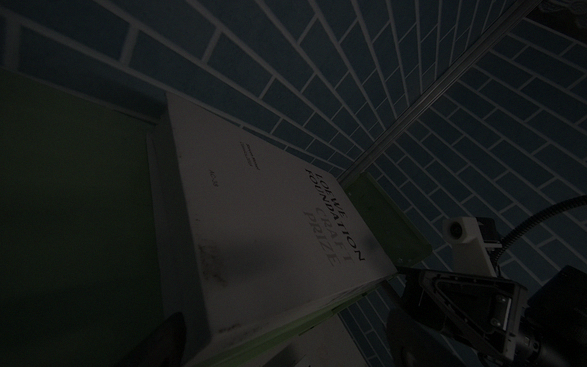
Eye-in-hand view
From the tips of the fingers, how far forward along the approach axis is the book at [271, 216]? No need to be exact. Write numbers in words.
eight centimetres
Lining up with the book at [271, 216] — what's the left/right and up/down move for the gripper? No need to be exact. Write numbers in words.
one centimetre to the left / zero centimetres up
